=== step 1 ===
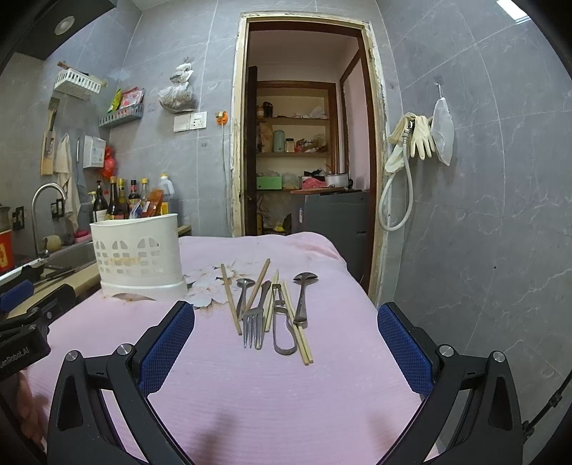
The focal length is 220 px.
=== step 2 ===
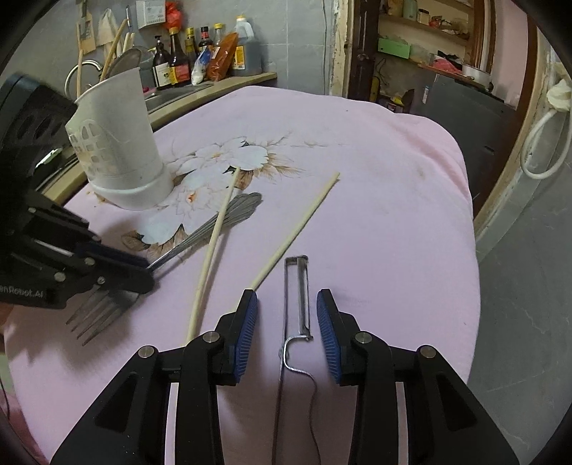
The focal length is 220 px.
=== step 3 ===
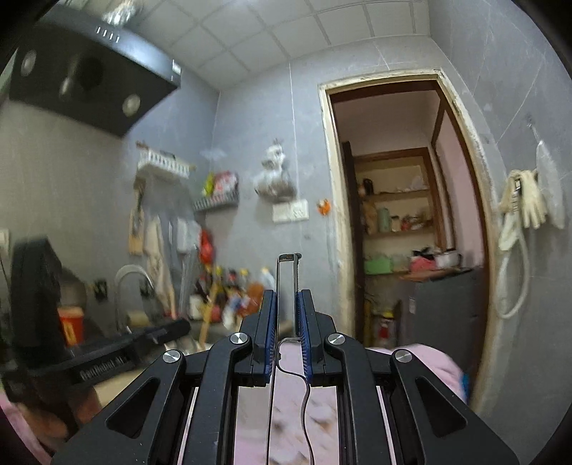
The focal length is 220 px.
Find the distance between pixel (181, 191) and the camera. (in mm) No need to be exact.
1083
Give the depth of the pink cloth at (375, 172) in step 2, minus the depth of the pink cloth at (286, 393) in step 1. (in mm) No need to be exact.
53
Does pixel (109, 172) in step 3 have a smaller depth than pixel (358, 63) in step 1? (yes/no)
yes
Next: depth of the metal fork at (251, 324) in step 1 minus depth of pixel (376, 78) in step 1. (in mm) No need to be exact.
-603
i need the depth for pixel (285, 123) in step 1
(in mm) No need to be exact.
2124
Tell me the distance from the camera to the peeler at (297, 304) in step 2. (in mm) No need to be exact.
125
